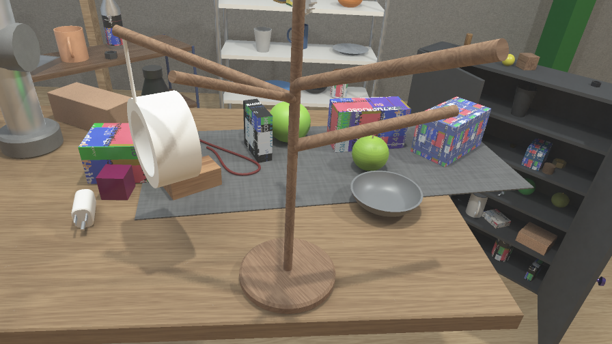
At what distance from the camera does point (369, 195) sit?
640 millimetres

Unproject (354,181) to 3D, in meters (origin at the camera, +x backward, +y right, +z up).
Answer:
(-0.629, 0.072, -0.014)

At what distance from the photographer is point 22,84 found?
2.122ft

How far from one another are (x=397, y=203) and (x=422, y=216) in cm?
3.9

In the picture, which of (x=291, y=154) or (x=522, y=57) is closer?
(x=291, y=154)

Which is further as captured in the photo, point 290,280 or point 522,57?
point 522,57

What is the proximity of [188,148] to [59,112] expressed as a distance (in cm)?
49.4

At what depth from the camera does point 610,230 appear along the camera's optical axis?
1.14m

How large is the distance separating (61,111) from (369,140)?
575mm

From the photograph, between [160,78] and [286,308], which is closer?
[286,308]

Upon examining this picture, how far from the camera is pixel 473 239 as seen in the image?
1.884 ft

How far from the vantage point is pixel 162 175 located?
0.44 metres

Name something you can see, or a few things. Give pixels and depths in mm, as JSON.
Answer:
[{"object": "charger", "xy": [84, 209], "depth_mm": 537}, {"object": "block", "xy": [115, 182], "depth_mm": 590}, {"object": "bowl", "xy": [386, 193], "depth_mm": 647}]

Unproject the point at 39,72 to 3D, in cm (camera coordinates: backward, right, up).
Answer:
(-137.5, -87.5, 32.6)

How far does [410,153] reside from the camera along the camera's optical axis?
0.77m

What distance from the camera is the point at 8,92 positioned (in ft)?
2.10

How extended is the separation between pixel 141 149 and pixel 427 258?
1.252 ft

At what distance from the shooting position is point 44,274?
18.96 inches
